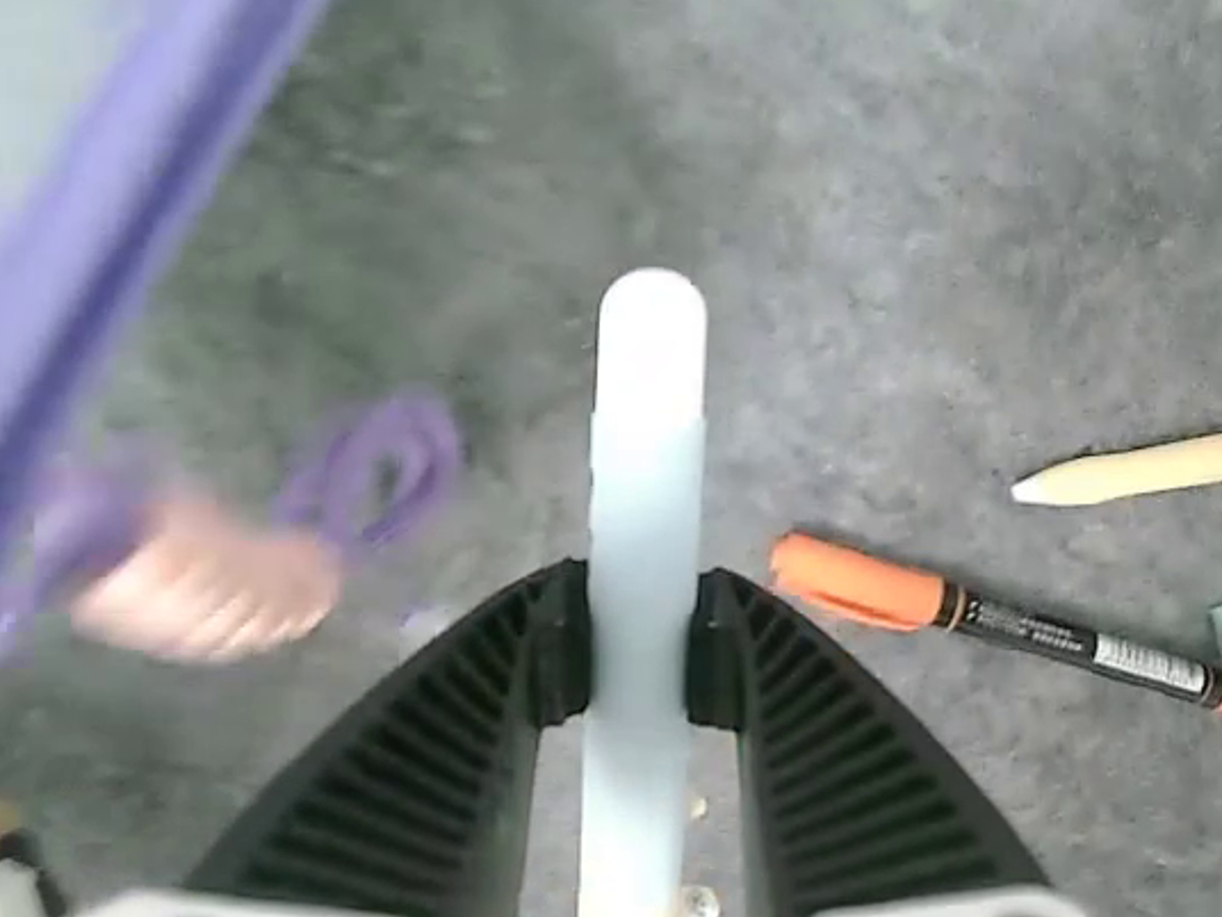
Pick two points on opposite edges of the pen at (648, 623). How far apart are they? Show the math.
Actual span: about 1.2 cm
Edges: (593, 621), (686, 625)
Span in the image = sqrt((686 - 593)^2 + (625 - 621)^2) = 93 px
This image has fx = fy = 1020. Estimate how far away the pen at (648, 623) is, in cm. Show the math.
Distance = focal length * actual span / span in the image = 1020 * 1.2 / 93 = 13.2 cm
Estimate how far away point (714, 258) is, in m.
0.240
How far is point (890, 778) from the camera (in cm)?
9.5
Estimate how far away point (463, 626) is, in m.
0.114
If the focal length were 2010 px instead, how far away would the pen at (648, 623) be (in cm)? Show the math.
Distance = focal length * actual span / span in the image = 2010 * 1.2 / 93 = 25.9 cm
